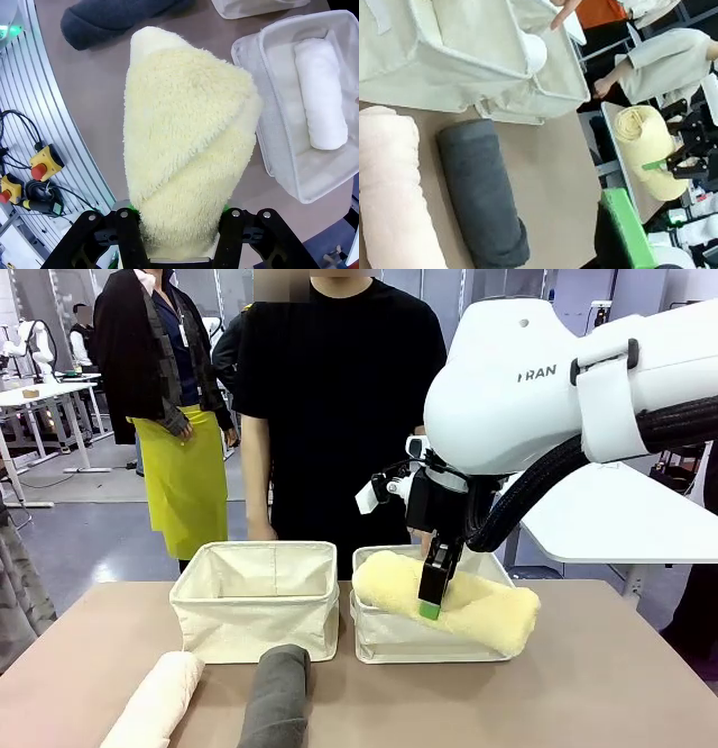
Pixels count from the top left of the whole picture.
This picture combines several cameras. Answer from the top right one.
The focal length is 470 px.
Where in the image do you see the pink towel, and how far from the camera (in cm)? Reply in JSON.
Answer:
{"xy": [395, 210], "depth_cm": 43.3}

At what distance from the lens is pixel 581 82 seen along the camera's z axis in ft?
3.260

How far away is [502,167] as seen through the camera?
628 mm

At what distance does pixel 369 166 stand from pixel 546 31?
648 mm

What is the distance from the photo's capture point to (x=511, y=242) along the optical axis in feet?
1.932

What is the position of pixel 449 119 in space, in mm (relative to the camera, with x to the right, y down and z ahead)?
(-132, -22, 689)

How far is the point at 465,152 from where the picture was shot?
0.599 metres

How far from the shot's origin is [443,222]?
0.590m

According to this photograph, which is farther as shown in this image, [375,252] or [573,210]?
[573,210]

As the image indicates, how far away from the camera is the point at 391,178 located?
1.456ft

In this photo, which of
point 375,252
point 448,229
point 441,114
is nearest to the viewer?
point 375,252

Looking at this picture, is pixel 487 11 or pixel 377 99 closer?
pixel 377 99

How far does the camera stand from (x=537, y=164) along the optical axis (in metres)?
0.922

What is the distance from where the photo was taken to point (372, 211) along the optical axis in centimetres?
43.5

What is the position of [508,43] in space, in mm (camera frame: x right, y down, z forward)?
(-44, -139, 703)

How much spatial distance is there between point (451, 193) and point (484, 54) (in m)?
0.228

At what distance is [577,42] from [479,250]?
1.224 m

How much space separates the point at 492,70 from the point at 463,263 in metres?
0.256
